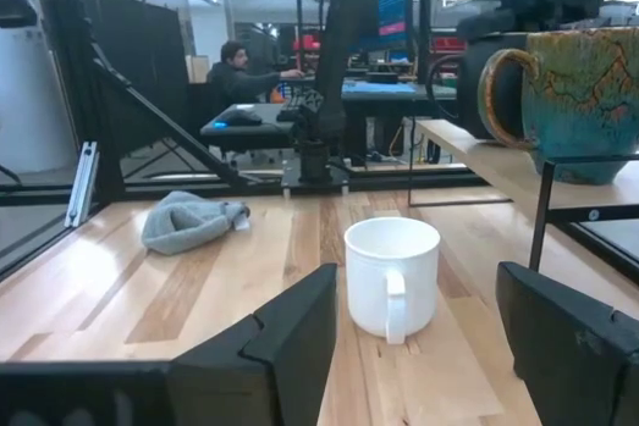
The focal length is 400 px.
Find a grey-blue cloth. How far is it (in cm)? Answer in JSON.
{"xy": [189, 220], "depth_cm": 54.2}
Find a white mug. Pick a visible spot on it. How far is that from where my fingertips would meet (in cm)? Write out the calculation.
Where the fingertips would meet: at (418, 275), depth ≈ 10.9 cm
White mug: at (391, 242), depth ≈ 39.7 cm
Forward = object depth - fingertip depth = 39.7 - 10.9 = 28.8 cm
Right of the fingertips ≈ 0.1 cm
Down from the fingertips ≈ 1.6 cm
Distance = √(forward² + right² + down²) = √(28.8² + 0.1² + 1.6²) = 28.8 cm
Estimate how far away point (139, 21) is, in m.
3.522
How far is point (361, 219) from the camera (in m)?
0.643
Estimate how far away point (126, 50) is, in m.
3.386
